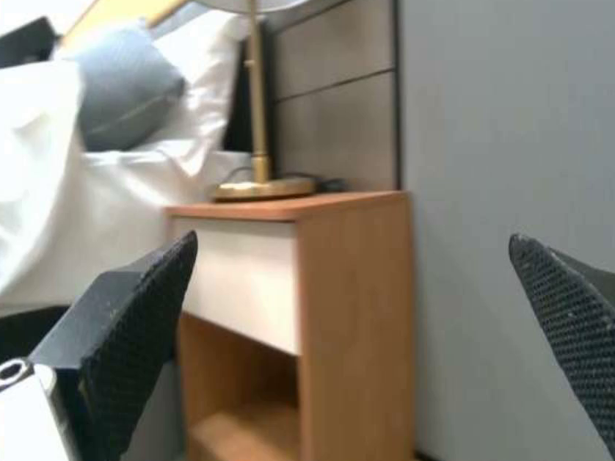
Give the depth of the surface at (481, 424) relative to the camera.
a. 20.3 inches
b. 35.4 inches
a
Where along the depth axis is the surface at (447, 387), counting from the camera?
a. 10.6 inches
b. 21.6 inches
b
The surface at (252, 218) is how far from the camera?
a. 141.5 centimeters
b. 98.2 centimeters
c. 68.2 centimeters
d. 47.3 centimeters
d
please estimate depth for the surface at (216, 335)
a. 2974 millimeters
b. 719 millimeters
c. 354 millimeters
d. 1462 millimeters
b
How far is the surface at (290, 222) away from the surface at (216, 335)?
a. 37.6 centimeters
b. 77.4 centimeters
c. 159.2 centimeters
a
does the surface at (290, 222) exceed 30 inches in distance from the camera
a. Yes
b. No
b
